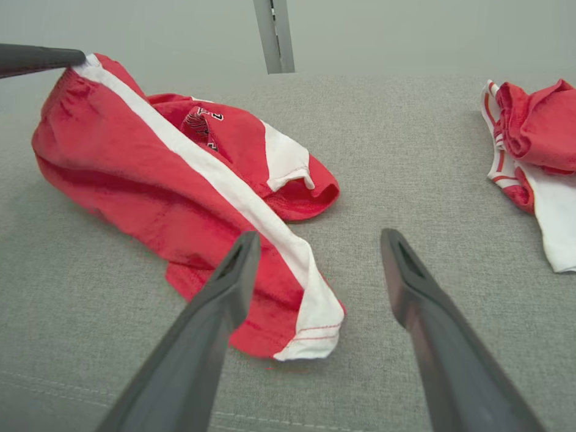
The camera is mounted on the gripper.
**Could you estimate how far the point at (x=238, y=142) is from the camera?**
0.249 meters

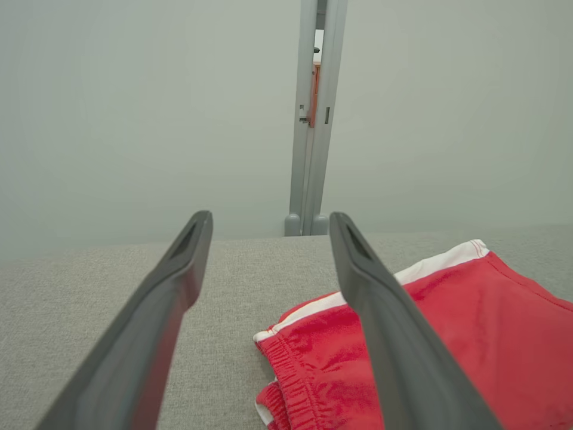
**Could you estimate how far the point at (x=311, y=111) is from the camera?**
0.630 meters

